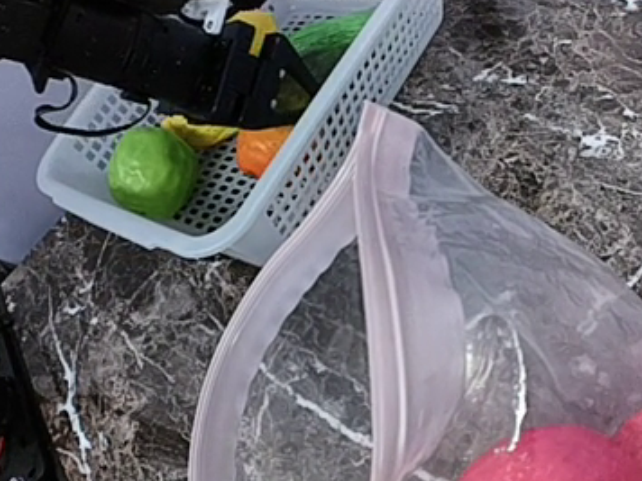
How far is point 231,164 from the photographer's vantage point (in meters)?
0.528

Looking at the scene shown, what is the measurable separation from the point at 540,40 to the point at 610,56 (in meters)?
0.062

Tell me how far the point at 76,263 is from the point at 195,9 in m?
0.297

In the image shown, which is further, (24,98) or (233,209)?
(24,98)

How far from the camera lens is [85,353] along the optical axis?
505 millimetres

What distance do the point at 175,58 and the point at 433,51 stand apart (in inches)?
9.31

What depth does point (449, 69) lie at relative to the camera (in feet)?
1.597

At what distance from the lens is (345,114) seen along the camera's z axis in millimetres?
421

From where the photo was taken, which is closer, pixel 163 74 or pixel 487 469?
pixel 487 469

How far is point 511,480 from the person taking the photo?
210 millimetres

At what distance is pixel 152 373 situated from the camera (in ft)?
1.505

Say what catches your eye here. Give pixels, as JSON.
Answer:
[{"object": "pale pink zipper", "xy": [404, 303]}]

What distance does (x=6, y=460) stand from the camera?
46.9 centimetres

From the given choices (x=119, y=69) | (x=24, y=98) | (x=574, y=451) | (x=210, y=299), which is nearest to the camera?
(x=574, y=451)

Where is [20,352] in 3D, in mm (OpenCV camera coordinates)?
(-294, 107, 549)

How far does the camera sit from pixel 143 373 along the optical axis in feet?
1.520

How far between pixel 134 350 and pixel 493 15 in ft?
1.358

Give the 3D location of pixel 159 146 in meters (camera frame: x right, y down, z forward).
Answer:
(-0.131, -0.076, 0.486)
